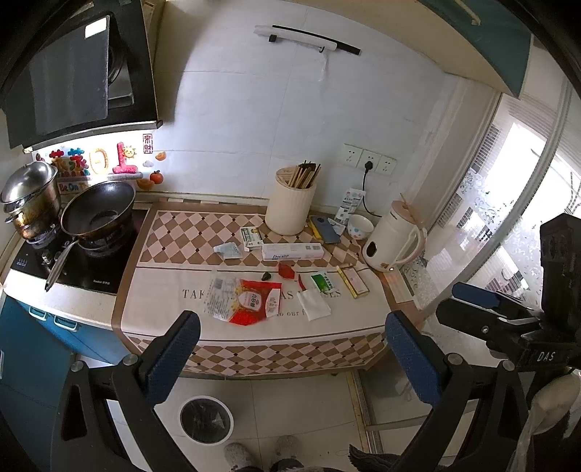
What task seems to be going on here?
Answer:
Probably sorting or tidying small items on a counter.
is the round bin located at (206,419) closer than 40 cm to the camera
Return a boolean.
Answer:
false
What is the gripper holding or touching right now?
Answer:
Nothing, as far as can be seen.
How far apart are the kettle located at (394,240) and the green packet located at (323,281) in real space, point to point? (in centimeters) A rough figure will do. Leave out the unit.
Answer:
28
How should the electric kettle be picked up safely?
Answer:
Lift it by its handle and keep it upright in case there is hot water inside.
In this picture, how far from the camera is the spot located at (292,251)? (in centimeters) A rough figure will do. Leave out the unit.
Answer:
74
How far from the camera would you say the phone located at (325,229) is? (in centimeters) A rough figure will do. Leave out the unit.
Answer:
88
